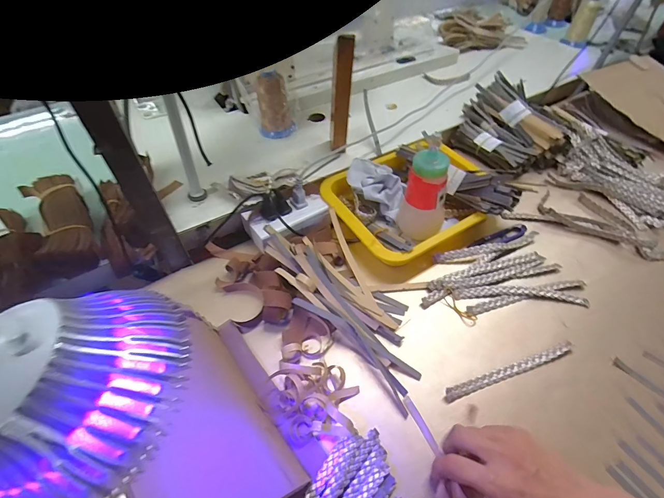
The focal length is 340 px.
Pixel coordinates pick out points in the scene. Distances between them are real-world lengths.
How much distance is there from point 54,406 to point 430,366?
0.360m

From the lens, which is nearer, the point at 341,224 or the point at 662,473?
the point at 662,473

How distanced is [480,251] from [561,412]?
8.39 inches

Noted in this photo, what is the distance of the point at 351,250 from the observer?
1.664 feet

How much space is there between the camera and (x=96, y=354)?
0.389 feet

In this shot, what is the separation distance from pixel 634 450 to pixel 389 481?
247mm

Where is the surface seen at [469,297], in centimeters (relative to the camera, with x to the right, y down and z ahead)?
(18.2, 6.4, 45.4)

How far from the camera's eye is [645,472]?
1.073 ft

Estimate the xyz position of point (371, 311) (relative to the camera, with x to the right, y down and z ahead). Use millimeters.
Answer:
(49, 79, 433)

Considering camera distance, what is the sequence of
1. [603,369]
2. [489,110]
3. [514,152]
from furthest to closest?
[489,110]
[514,152]
[603,369]

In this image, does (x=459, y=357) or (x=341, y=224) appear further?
(x=341, y=224)

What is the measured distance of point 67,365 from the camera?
0.367 feet

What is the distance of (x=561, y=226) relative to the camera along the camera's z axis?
1.743 ft

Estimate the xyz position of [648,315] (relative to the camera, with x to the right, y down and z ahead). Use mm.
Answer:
(401, 84, 436)

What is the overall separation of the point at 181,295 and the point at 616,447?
511 mm

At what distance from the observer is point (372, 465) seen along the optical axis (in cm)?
32.7

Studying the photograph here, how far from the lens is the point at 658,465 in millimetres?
331

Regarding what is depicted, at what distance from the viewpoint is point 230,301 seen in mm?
440

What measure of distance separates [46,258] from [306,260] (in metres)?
0.305

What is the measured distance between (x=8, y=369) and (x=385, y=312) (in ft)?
1.220

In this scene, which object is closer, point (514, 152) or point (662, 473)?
point (662, 473)

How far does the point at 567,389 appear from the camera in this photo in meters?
0.376

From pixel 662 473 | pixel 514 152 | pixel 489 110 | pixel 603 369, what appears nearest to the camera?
pixel 662 473
